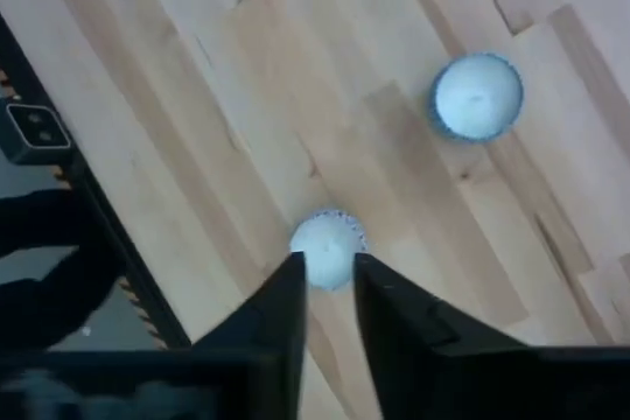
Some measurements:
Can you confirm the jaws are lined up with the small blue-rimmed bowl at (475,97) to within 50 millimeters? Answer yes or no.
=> no
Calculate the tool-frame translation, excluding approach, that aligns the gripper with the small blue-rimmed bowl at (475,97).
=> right by 4.3 inches; up by 1.4 inches
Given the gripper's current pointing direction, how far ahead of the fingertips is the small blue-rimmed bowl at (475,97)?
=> approx. 7.0 inches
